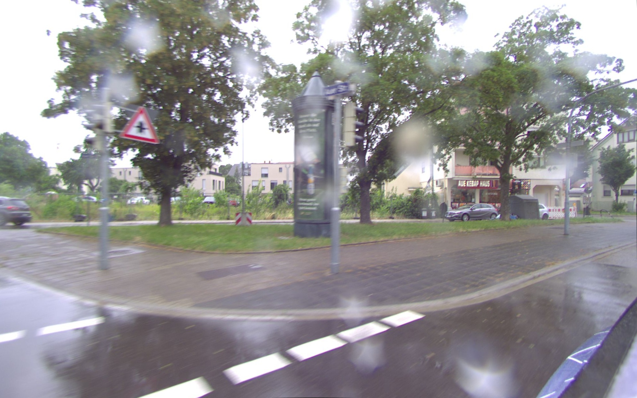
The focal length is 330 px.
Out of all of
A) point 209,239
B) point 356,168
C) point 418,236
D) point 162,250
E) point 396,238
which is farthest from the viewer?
point 356,168

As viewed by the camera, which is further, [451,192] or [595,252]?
[451,192]

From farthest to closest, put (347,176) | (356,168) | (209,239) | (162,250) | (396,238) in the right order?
(356,168), (396,238), (209,239), (162,250), (347,176)

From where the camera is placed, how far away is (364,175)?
14.5 m

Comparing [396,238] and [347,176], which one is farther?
[396,238]

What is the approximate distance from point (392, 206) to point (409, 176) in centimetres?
1178

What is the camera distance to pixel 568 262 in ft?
24.1

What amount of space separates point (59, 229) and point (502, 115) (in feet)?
65.8

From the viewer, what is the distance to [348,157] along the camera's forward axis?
17100mm

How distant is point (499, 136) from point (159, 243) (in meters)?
18.5

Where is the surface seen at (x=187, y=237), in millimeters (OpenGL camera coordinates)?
(-3849, -1252, -9990)

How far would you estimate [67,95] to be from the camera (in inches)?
248

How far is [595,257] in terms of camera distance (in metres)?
8.32

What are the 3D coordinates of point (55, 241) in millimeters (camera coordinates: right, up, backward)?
(-8016, -1382, -10217)

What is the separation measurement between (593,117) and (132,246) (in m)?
24.2

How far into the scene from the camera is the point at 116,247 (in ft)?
29.3

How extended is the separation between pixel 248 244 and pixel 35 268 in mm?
4365

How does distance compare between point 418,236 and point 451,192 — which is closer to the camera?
point 418,236

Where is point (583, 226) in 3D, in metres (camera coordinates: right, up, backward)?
(13.33, -1.51, -16.33)

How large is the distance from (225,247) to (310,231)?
9.92ft

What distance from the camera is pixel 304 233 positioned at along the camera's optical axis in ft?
34.1

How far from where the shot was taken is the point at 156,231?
11953 mm

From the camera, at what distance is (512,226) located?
49.5ft
